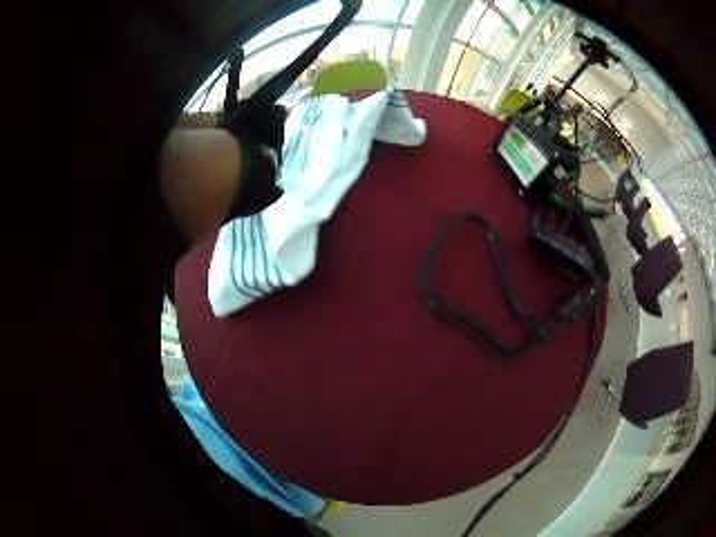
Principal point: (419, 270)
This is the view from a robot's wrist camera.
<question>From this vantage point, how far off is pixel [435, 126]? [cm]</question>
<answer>26.3cm</answer>
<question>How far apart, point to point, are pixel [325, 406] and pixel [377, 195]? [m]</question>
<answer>0.228m</answer>
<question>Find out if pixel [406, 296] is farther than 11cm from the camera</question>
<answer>yes</answer>
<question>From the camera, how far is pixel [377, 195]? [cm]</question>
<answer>19.8cm</answer>
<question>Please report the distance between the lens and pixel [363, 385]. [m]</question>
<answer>0.137m</answer>
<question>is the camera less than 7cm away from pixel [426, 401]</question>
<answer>no</answer>
